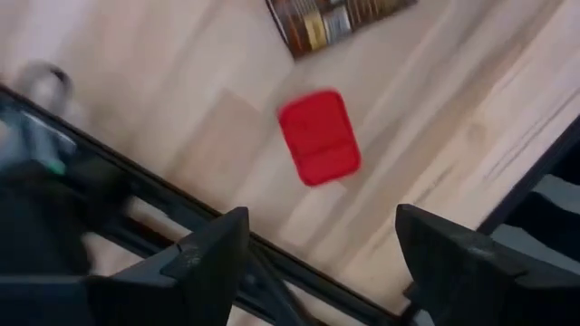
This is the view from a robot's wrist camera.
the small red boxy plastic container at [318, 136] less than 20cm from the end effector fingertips Yes
